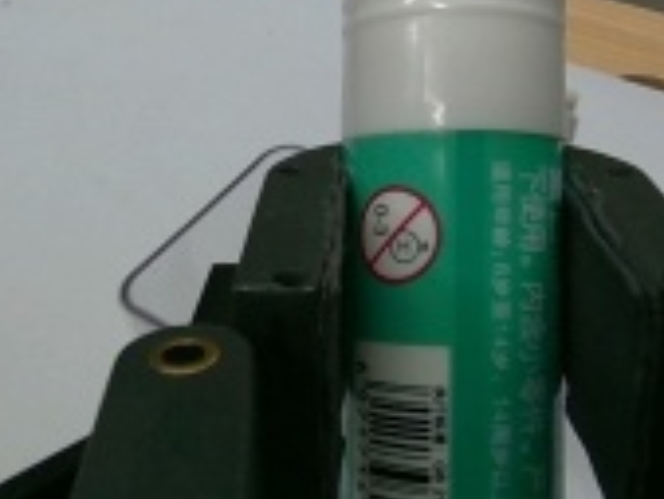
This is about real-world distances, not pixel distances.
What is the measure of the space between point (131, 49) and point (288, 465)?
1.299 feet

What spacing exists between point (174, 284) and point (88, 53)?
0.906ft

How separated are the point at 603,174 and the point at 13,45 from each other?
16.73 inches

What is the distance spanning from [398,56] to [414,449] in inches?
1.37

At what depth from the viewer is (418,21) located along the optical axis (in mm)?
76

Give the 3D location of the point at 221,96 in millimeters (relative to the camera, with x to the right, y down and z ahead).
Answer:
(-52, -73, 403)

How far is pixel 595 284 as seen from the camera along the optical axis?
0.074m

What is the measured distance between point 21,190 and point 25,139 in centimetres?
3.5

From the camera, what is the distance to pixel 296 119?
0.386 metres

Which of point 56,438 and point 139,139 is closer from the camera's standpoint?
point 56,438

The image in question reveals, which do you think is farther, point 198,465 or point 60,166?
point 60,166

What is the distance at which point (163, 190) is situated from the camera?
1.186 ft

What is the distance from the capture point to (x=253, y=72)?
1.359 ft

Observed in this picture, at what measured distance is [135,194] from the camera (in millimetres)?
362

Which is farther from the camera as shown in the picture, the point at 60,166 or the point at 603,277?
the point at 60,166

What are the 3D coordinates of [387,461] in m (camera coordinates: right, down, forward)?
(0.005, 0.018, 0.076)

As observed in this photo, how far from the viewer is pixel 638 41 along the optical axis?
44.2cm

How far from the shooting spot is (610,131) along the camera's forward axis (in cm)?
36.3

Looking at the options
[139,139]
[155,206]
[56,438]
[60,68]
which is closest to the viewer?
[56,438]

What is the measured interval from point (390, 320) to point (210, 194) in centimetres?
28.8

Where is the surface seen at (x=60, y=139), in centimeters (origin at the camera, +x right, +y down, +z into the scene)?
(-12.2, -5.0, 39.0)

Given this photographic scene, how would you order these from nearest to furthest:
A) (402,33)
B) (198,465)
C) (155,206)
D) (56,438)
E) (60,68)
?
(198,465), (402,33), (56,438), (155,206), (60,68)

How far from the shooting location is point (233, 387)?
0.062m
